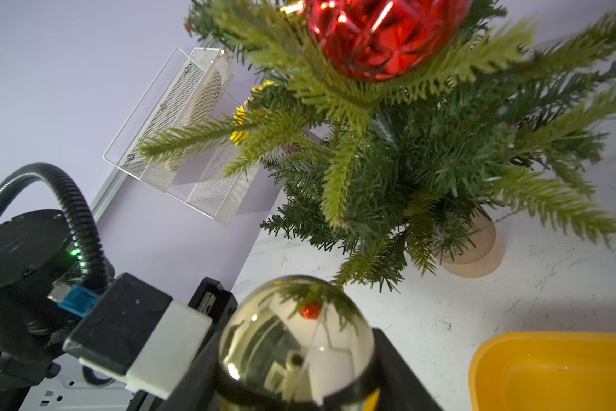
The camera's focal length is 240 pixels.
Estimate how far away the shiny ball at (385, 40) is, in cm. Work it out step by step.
Physical size ≈ 4.3 cm
Opposite edges: (316, 40), (448, 40)
Apparent size = 448 - 316 = 132 px
Distance = focal length · physical size / apparent size = 240 · 4.3 / 132 = 7.8 cm
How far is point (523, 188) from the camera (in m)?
0.13
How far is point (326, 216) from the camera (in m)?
0.11
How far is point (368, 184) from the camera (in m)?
0.17
